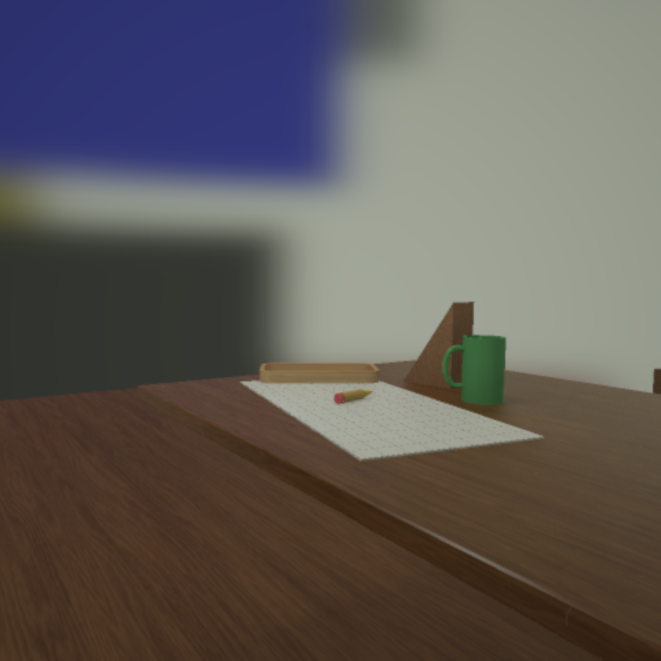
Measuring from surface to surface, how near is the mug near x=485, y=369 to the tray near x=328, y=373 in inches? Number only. 7
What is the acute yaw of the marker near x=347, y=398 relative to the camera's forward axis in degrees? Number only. 44
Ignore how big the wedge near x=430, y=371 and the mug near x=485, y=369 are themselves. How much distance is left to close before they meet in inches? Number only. 3
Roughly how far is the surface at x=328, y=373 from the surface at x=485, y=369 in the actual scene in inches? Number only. 13
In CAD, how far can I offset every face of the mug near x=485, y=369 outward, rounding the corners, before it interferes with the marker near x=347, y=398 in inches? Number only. 5
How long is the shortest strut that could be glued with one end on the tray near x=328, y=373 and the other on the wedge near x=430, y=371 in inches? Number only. 2
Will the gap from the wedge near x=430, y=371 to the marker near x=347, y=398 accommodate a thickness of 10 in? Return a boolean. False
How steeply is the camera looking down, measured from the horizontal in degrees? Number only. 5
